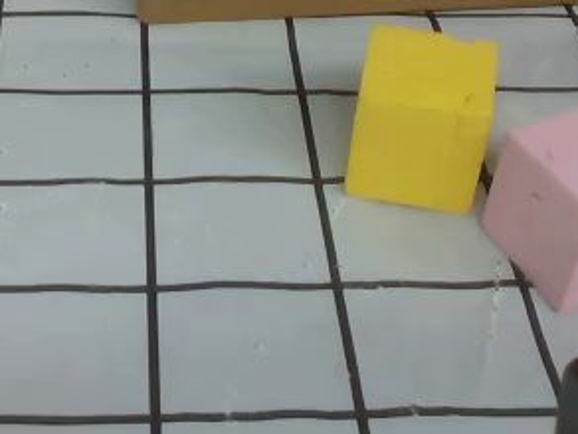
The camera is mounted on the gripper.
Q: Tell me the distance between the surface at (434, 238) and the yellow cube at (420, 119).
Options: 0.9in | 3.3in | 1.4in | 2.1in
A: 1.4in
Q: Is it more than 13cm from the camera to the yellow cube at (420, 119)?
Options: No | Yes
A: Yes
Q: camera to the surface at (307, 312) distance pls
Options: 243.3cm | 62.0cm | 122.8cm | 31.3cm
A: 31.3cm
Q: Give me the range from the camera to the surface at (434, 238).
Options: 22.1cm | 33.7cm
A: 33.7cm
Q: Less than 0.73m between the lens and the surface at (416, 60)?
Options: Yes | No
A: Yes
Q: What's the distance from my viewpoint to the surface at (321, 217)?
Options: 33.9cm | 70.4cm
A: 33.9cm
